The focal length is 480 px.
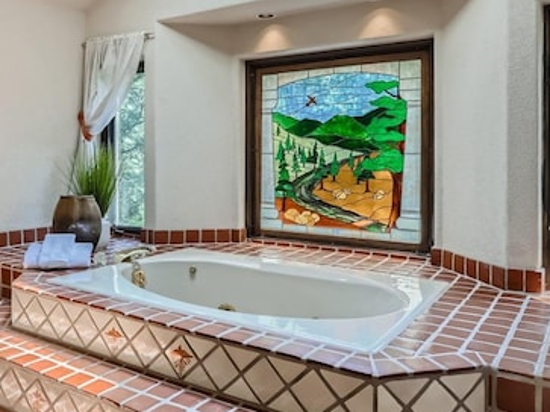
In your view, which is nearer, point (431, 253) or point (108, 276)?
point (108, 276)

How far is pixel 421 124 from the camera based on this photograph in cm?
297

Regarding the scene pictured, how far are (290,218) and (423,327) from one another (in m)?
1.60

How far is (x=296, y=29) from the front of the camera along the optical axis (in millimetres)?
3112

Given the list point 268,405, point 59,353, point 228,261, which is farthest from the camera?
point 228,261

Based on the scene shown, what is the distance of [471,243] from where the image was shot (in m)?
2.60

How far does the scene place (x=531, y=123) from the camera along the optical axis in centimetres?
230

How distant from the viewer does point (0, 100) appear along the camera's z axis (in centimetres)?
284

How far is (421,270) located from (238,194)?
1310 mm

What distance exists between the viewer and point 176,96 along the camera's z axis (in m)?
3.15

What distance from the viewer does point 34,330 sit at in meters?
2.11

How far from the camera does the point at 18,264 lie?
2.56m

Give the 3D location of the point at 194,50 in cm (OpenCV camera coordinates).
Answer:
(-56, -108, 319)

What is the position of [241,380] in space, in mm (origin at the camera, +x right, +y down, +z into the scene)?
(-120, 570, 1626)

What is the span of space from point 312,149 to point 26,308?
6.52 ft

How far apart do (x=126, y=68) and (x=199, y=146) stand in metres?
0.74

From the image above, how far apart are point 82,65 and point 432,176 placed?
2.54m

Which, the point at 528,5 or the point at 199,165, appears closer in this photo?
the point at 528,5

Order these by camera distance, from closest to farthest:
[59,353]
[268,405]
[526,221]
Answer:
[268,405] → [59,353] → [526,221]

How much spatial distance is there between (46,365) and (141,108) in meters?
2.10

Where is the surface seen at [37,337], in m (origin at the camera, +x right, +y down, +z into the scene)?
(-1.08, 0.59, 2.09)

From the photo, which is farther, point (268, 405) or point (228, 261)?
point (228, 261)

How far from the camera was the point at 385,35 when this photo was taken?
2869 millimetres
